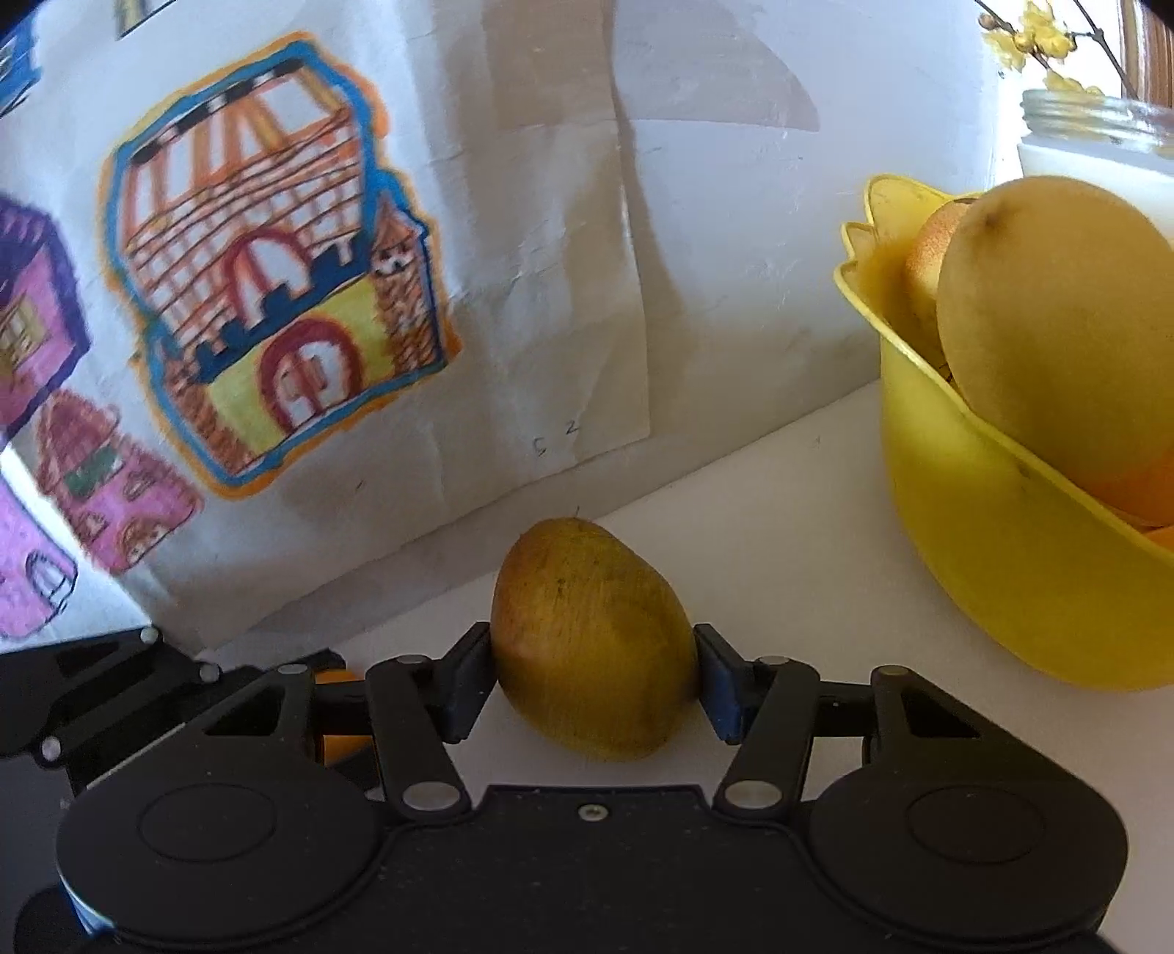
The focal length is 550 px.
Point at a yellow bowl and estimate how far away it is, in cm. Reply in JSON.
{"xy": [1028, 588], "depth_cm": 10.1}
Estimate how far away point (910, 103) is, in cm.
13.7
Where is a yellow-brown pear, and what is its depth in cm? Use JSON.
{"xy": [591, 646], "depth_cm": 10.9}
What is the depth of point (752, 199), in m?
0.150
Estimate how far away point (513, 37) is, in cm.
9.2
